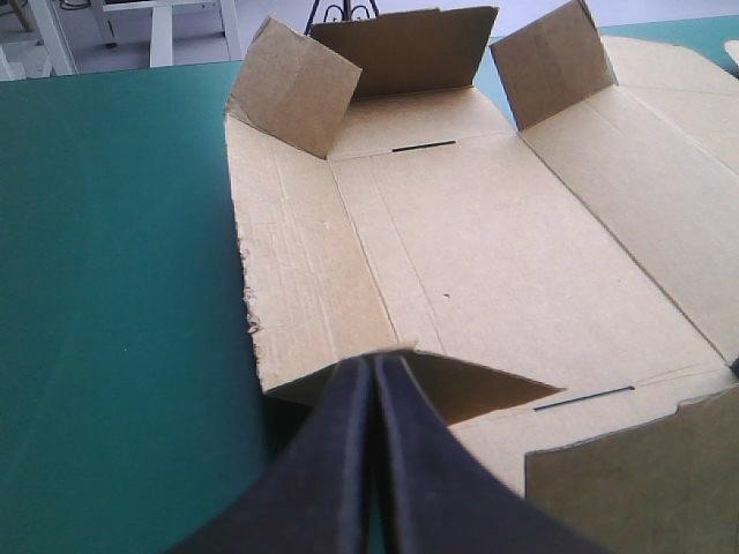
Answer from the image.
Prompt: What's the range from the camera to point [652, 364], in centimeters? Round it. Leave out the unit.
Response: 33

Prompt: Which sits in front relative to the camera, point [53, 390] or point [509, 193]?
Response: point [53, 390]

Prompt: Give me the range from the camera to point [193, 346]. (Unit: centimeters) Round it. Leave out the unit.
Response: 35

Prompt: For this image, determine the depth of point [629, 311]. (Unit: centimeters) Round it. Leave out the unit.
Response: 36

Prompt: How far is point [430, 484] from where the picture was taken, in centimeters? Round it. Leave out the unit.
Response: 7

